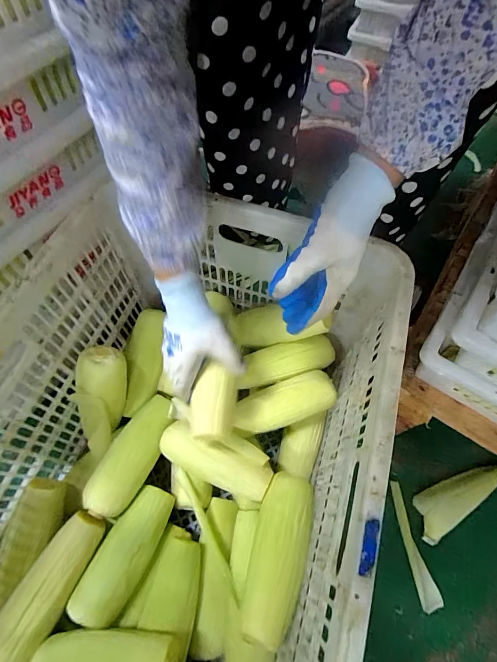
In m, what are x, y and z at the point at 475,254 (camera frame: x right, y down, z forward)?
(0.359, -0.121, 0.536)

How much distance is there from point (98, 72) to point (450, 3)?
26.9 centimetres

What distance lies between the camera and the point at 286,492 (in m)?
0.436

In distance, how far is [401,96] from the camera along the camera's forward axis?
0.906 feet

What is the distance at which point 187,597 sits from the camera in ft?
1.372

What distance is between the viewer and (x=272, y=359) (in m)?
0.544

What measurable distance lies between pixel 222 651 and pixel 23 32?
72.3cm

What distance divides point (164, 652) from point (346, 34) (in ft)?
5.056

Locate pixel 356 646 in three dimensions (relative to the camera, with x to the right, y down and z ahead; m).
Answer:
(0.077, 0.225, 0.236)

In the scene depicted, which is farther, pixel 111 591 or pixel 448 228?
pixel 448 228

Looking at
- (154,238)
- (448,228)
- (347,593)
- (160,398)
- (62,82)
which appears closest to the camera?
(347,593)

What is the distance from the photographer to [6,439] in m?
0.411

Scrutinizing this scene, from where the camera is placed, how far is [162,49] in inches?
10.38

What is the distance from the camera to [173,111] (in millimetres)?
302

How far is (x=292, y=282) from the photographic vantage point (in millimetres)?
323

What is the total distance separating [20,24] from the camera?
335 millimetres

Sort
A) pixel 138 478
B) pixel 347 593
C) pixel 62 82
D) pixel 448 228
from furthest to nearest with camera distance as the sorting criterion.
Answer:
pixel 448 228 > pixel 138 478 > pixel 62 82 > pixel 347 593

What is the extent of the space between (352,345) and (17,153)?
0.507 meters

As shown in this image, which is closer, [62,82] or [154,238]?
[154,238]

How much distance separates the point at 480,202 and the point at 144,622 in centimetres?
96.6

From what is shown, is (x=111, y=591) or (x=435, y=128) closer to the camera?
(x=435, y=128)

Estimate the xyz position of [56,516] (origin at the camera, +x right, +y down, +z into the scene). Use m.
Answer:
(-0.265, 0.257, 0.461)

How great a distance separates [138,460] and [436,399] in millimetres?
450
